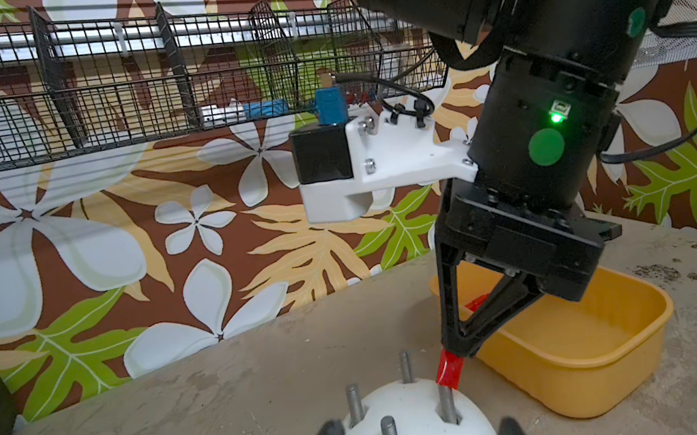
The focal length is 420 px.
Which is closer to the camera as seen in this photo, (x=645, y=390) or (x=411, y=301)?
(x=645, y=390)

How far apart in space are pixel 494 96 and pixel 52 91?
40.2cm

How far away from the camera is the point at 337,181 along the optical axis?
0.21 m

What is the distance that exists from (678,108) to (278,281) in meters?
0.72

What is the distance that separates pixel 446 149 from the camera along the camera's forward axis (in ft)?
0.67

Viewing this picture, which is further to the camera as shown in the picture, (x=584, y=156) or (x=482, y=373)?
(x=482, y=373)

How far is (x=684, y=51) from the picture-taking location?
1.775 ft

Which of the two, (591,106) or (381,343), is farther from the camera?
(381,343)

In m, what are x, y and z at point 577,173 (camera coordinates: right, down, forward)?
(0.101, -0.018, 0.171)

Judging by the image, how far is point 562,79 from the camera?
158 millimetres

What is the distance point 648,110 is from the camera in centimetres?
67.9

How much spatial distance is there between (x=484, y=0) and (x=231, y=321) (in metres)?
0.62

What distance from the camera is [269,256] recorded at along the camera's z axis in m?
0.70

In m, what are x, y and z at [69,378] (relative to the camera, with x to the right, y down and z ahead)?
(-0.344, 0.190, 0.617)

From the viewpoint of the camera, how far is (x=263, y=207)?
2.230 ft

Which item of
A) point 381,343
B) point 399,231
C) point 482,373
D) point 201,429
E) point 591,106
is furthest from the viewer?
point 399,231

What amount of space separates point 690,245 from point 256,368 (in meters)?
0.64

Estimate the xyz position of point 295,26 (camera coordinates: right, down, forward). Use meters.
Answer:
(-0.070, -0.258, 0.624)

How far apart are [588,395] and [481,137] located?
0.26m

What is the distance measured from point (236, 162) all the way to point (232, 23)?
0.18 meters

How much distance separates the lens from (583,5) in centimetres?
14.8

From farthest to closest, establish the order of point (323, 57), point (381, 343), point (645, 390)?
point (323, 57)
point (381, 343)
point (645, 390)

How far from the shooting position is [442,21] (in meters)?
0.18
